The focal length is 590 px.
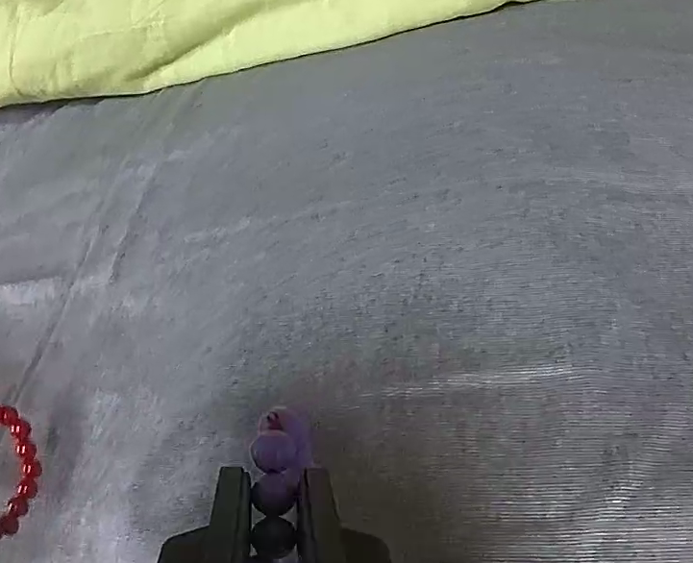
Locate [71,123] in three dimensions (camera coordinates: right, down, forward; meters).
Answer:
(-0.251, -0.153, 0.496)

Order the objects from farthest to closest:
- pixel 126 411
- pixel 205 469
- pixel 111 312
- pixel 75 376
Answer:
pixel 111 312 → pixel 75 376 → pixel 126 411 → pixel 205 469

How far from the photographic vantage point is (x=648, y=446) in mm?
191

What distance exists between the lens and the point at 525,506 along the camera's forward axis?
0.627ft

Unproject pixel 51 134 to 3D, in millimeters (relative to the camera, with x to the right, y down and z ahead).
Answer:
(-273, -145, 496)

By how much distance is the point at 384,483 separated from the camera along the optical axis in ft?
0.70

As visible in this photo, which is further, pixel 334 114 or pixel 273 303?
pixel 334 114

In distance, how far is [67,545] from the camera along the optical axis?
9.06 inches

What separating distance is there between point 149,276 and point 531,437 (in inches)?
8.94

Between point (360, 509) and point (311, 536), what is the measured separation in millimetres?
124

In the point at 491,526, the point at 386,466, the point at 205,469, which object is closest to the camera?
the point at 491,526

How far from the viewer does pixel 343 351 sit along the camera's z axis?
0.840ft

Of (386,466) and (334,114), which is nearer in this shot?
(386,466)

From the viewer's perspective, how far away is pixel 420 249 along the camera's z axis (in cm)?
28.0

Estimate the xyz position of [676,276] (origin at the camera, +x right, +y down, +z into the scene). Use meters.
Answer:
(0.147, -0.005, 0.233)

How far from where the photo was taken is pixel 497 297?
9.90 inches

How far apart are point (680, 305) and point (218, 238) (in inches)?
9.51

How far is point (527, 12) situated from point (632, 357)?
291 millimetres

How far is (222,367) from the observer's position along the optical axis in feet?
0.88

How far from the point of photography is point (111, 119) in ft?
1.56

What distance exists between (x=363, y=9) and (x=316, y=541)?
0.42m

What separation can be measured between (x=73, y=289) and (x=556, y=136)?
11.88 inches
